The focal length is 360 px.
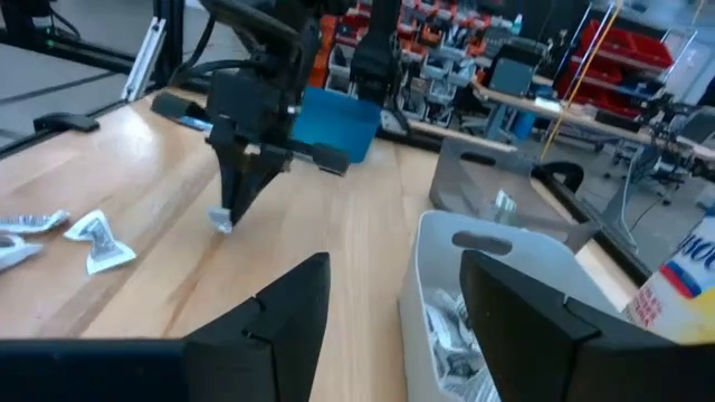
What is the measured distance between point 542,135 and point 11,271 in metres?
4.362

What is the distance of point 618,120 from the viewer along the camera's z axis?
7.180 ft

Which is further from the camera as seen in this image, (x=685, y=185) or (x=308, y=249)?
(x=685, y=185)

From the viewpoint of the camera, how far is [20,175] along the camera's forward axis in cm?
33.7

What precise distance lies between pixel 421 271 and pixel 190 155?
0.316m

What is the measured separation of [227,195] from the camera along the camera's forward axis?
12.93 inches

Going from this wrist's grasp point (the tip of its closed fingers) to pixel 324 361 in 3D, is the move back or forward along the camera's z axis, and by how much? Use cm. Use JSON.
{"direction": "forward", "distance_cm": 14.3}

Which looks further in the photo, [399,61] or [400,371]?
[399,61]

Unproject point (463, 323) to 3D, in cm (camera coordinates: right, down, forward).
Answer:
(8.1, 9.6, 28.6)

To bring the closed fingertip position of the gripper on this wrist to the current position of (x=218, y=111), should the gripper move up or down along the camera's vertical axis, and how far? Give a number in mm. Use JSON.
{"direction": "up", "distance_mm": 88}

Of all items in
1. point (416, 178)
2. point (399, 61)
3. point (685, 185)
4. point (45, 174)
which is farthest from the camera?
point (685, 185)

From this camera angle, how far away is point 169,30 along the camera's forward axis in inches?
23.36

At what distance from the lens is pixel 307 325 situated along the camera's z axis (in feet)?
0.260

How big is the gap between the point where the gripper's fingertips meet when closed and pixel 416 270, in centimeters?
17.0

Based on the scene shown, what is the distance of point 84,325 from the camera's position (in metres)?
0.230

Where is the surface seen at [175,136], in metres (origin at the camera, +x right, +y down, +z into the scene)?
(-0.247, -0.087, 0.484)

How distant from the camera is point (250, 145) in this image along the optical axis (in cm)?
32.5

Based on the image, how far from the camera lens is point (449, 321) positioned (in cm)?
29.4

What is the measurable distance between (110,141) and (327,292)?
0.454 metres

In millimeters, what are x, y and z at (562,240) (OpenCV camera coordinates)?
(208, 40, 371)

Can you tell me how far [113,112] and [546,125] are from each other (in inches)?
165.13

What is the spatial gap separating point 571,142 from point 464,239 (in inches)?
177.12

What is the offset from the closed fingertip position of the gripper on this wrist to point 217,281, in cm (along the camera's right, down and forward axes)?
(-12.5, 4.6, 18.0)

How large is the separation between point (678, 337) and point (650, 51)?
487.2 cm

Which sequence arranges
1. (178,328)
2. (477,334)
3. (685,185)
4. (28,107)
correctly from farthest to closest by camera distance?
(685,185) > (28,107) > (178,328) > (477,334)

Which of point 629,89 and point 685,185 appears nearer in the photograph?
point 685,185

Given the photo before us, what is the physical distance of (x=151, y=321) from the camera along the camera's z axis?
0.245 metres
